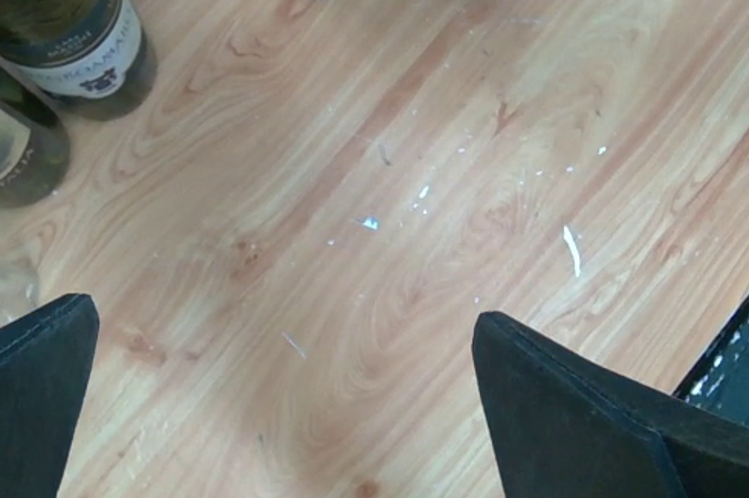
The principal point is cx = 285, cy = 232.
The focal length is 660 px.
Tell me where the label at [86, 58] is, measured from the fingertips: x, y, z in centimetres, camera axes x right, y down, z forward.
-9.5, -10.3, 16.9

